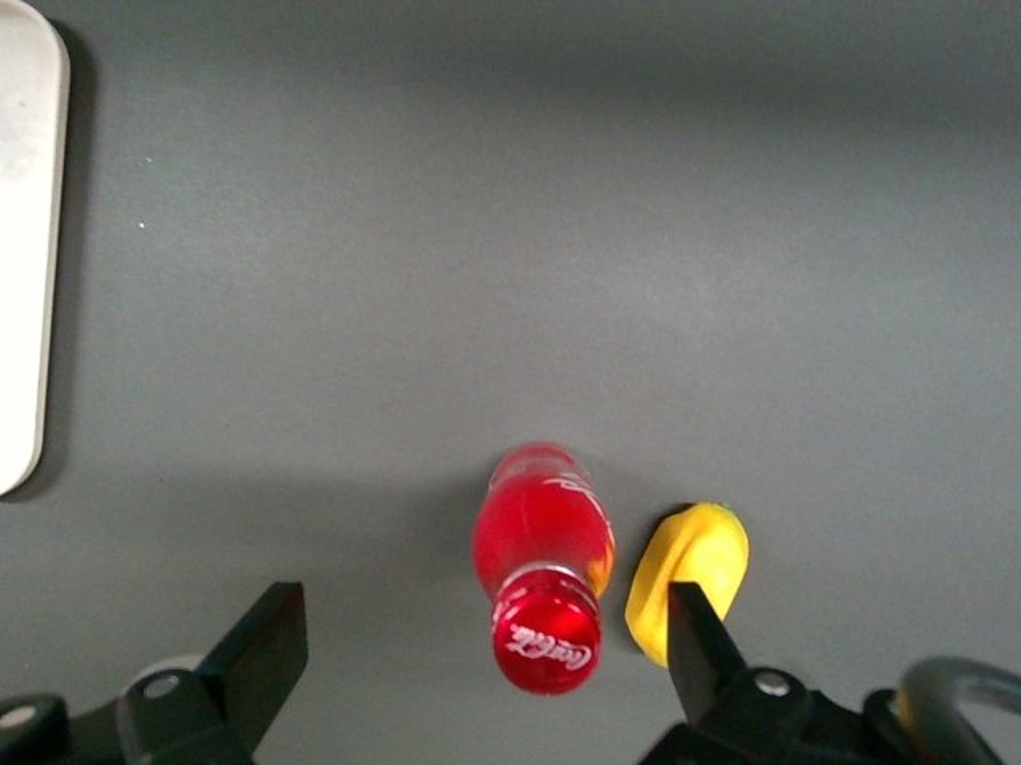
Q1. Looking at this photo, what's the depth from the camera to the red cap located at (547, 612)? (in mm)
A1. 148 millimetres.

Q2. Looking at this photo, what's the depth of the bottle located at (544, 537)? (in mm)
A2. 185 millimetres.

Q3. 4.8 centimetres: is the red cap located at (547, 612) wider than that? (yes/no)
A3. No.

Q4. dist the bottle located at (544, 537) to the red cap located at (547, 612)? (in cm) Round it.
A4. 4 centimetres.

